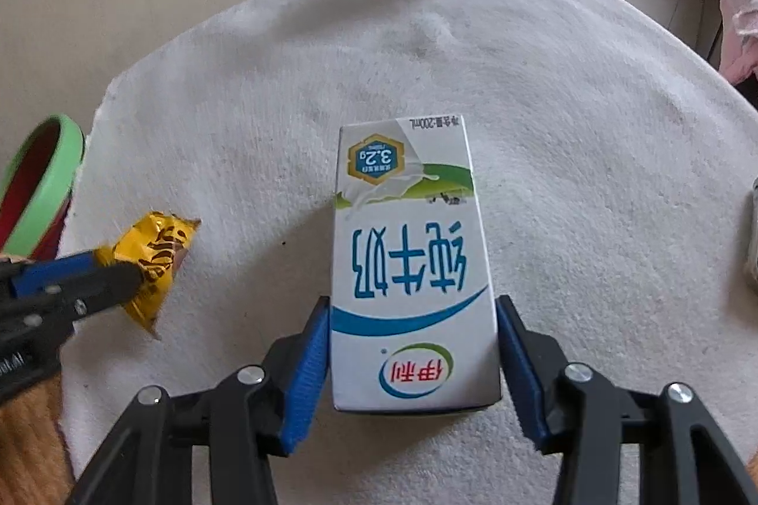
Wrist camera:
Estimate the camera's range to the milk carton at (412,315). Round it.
Roughly 0.10 metres.

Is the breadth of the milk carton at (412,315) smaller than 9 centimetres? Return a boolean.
true

